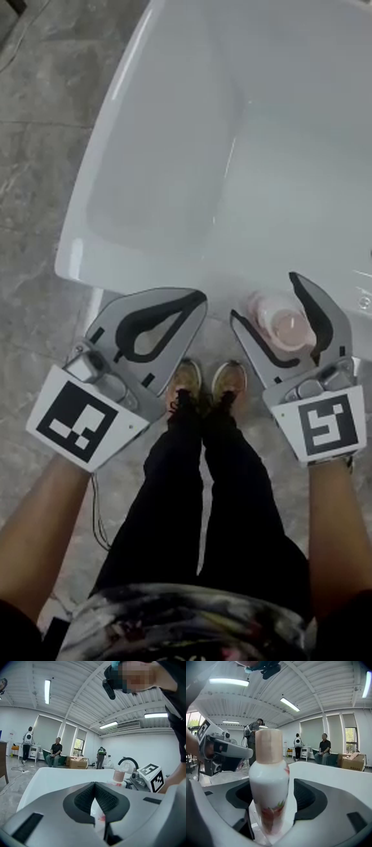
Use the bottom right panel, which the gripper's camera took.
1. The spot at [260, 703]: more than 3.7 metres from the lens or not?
No
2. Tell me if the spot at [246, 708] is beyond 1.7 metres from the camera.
Yes
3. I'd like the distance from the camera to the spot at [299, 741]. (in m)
About 2.98 metres
